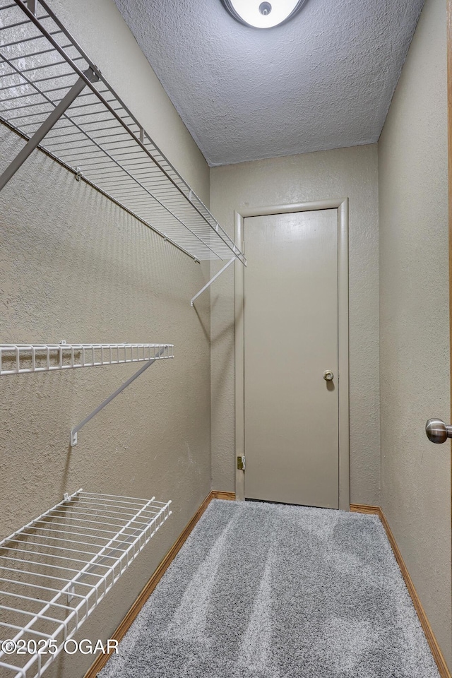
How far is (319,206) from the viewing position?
2260mm

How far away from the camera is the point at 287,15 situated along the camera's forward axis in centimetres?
135

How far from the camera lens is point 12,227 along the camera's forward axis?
2.81 feet

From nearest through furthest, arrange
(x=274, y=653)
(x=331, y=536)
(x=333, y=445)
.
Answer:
1. (x=274, y=653)
2. (x=331, y=536)
3. (x=333, y=445)

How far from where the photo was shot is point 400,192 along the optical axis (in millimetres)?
1642

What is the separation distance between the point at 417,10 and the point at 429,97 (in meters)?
0.40

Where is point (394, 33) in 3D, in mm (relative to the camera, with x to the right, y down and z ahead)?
(692, -1255, 1446)

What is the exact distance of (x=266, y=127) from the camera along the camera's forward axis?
2047 millimetres

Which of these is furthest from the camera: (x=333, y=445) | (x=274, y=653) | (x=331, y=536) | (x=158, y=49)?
(x=333, y=445)

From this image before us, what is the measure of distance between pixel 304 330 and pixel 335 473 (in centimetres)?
92

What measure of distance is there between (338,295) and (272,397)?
785mm

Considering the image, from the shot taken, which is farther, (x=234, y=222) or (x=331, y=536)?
(x=234, y=222)

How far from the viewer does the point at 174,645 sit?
48.8 inches

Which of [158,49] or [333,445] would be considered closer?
[158,49]

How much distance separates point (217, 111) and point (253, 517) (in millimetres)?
2319

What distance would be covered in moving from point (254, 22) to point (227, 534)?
2.37 m

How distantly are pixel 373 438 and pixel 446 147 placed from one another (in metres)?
1.64

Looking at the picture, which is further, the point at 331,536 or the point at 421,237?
the point at 331,536

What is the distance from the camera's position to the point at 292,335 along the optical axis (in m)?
2.30

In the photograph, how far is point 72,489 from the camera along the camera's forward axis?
1.06 meters

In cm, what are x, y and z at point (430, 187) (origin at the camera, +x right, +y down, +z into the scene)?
(73, -54, 126)

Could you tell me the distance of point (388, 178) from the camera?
190 cm

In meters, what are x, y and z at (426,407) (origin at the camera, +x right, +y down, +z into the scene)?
(0.75, 0.25, 1.31)
